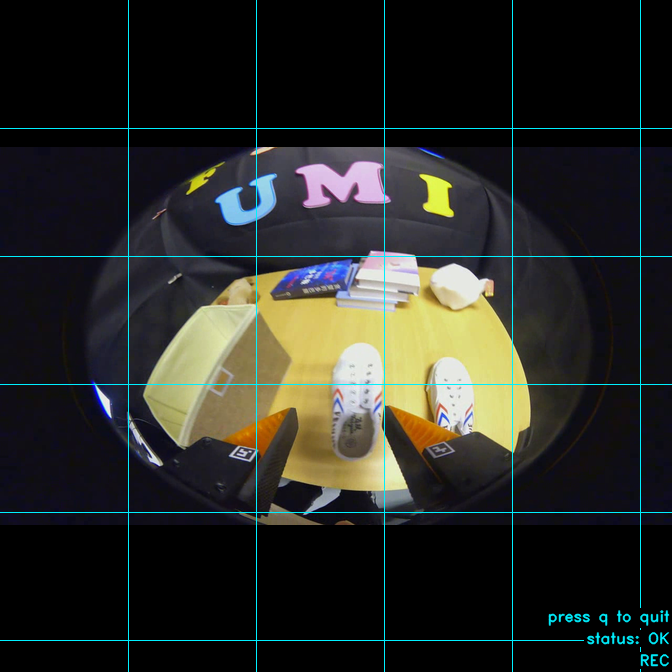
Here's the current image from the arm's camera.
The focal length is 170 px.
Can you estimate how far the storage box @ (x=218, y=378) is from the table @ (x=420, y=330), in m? 0.425
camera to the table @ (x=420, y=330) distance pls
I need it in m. 0.395
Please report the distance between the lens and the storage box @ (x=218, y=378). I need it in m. 0.177
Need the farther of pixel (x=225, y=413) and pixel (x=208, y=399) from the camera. pixel (x=225, y=413)
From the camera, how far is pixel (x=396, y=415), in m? 0.122
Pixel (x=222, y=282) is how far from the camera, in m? 0.835
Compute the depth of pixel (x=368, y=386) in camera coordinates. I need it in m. 0.260
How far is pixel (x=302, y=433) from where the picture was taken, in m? 0.256
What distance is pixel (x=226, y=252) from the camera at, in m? 0.670
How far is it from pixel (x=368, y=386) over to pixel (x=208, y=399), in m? 0.234
